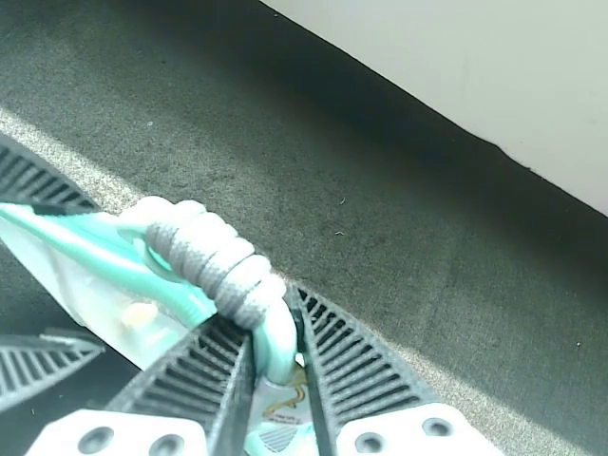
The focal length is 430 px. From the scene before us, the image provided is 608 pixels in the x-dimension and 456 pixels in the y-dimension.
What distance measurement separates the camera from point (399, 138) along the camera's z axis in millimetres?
436

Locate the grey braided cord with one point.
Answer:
(214, 259)

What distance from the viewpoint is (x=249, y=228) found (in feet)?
1.185

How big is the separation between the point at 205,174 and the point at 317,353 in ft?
0.970

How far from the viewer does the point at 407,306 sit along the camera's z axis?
0.369 metres

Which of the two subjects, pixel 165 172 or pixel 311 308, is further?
pixel 165 172

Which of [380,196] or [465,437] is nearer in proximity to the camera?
[465,437]

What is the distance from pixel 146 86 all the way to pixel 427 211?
0.931 ft

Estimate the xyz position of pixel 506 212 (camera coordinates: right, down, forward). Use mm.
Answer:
(191, -16, 432)

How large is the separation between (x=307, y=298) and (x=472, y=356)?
0.294 metres

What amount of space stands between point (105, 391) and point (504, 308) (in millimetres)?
330

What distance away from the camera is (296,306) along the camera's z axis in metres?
0.117

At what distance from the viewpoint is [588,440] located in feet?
1.177

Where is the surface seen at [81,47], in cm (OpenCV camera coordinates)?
(-21.2, -16.3, 38.7)

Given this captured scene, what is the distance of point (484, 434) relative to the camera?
34.1 centimetres

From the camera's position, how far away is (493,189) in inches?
17.26

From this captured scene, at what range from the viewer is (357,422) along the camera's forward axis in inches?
3.02

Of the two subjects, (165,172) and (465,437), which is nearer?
(465,437)
